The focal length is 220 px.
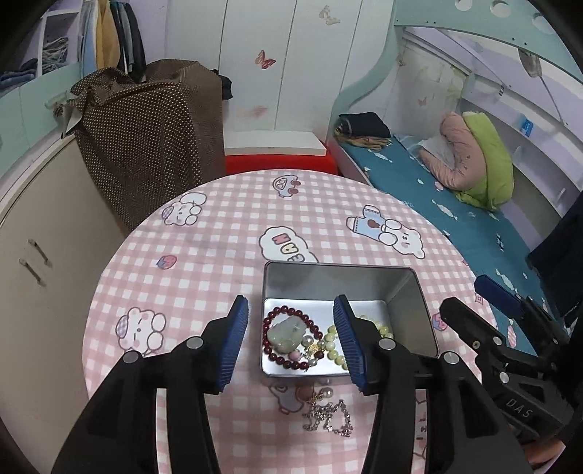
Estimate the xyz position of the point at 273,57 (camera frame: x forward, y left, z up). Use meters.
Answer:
(1.023, 0.116, 1.141)

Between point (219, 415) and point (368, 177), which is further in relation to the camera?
point (368, 177)

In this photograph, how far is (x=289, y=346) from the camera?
0.192 m

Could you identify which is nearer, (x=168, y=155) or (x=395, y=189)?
(x=168, y=155)

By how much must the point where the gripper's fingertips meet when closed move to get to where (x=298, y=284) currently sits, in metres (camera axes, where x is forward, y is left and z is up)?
(0.083, -0.005, -0.003)

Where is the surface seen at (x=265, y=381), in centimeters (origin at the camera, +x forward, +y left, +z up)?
(17.8, 2.5, -12.5)

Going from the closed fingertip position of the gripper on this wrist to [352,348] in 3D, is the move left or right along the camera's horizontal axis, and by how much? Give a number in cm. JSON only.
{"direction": "right", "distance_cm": 2.5}

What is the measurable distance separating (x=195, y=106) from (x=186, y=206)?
563mm

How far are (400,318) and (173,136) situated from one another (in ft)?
2.501

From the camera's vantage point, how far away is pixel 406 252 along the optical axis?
0.314m

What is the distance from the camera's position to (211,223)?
30.4 cm

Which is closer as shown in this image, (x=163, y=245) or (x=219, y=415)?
(x=219, y=415)

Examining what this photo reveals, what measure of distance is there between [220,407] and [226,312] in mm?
99

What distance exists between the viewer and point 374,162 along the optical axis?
3.853 ft

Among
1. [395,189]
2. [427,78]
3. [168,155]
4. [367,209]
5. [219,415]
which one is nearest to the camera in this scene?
[219,415]

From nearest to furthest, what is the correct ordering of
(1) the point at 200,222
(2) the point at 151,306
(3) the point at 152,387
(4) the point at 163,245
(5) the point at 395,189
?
1. (3) the point at 152,387
2. (2) the point at 151,306
3. (4) the point at 163,245
4. (1) the point at 200,222
5. (5) the point at 395,189

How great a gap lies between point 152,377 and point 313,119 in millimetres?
1638

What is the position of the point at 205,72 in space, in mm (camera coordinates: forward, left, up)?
(734, 390, 769)

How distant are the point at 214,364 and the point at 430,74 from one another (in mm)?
2042

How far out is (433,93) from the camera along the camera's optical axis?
1.249 m

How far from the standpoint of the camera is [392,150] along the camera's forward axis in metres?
1.374

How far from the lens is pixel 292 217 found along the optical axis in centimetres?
33.2

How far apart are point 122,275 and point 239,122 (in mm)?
1398

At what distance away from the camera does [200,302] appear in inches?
8.79

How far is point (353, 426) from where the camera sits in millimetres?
153

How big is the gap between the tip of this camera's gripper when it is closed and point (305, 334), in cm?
9.9

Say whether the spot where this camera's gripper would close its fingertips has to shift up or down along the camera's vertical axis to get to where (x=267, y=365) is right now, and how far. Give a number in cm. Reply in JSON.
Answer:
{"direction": "down", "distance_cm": 7.7}
